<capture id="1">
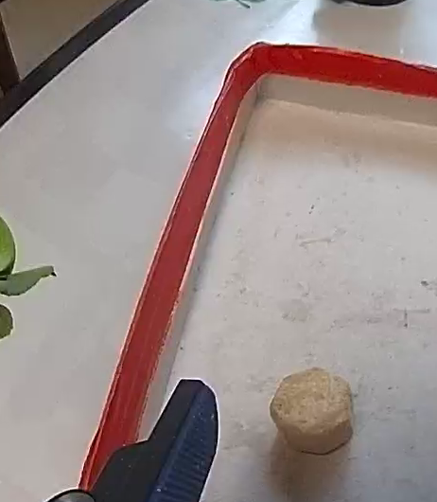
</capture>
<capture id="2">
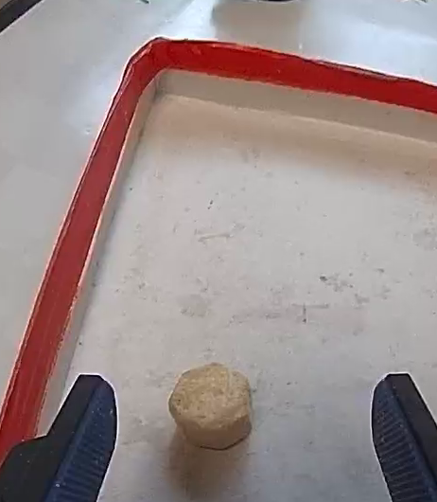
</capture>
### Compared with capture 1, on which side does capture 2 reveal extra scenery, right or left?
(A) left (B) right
(B)

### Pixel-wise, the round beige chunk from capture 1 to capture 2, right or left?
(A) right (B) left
(B)

